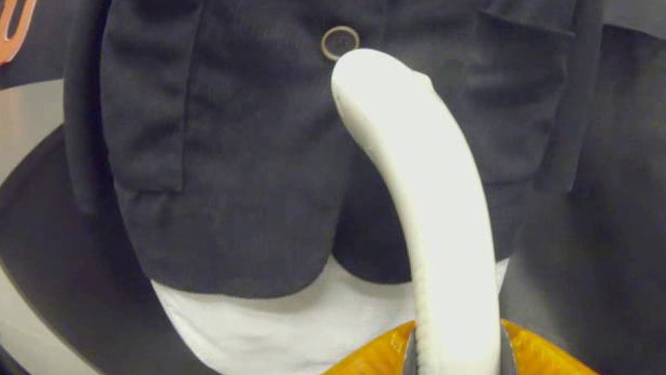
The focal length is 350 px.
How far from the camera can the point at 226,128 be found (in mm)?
175

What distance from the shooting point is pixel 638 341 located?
13.48 inches

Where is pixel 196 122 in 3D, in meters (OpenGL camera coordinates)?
(-0.076, 0.037, -0.172)

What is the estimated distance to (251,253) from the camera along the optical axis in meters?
0.199

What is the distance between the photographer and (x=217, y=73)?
0.533ft

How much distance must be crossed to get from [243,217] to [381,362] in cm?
12.0

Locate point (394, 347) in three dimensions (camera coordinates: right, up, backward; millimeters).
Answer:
(17, -65, -111)

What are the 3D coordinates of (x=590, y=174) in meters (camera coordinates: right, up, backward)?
(0.391, 0.025, -0.428)

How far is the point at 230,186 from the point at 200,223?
32 mm

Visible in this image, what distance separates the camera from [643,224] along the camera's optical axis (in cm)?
34.1

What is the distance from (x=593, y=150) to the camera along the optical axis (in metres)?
0.416

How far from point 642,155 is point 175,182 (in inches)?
20.86

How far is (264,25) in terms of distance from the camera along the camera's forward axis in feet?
0.497

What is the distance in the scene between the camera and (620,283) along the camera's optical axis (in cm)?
38.5

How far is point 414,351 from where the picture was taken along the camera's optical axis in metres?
0.106

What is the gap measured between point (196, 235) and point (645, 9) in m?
0.601
